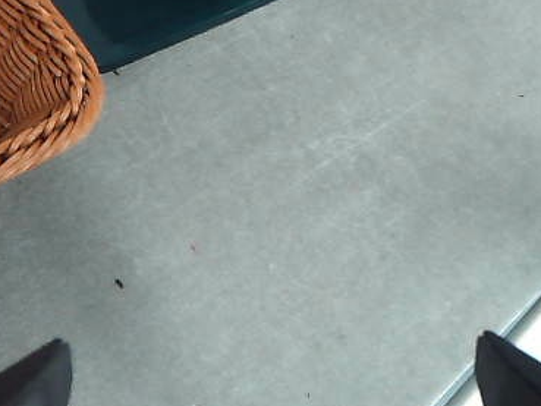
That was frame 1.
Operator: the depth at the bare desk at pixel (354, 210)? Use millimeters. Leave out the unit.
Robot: 400
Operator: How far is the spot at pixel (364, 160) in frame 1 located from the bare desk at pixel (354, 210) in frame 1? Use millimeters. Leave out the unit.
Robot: 36
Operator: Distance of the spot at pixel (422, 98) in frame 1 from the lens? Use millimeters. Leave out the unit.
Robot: 453
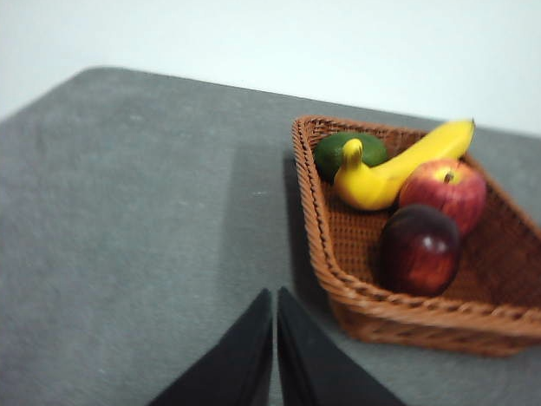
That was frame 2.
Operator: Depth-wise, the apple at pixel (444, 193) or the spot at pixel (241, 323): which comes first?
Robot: spot at pixel (241, 323)
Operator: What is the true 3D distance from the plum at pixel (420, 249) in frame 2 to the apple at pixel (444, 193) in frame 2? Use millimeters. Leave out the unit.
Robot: 78
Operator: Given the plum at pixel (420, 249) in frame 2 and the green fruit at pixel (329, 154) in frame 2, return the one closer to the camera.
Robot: plum
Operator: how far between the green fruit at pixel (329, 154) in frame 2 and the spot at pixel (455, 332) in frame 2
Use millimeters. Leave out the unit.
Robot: 216
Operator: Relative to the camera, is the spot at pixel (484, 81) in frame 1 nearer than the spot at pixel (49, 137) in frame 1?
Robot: no
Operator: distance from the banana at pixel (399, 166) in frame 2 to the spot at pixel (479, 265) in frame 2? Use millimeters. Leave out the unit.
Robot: 114
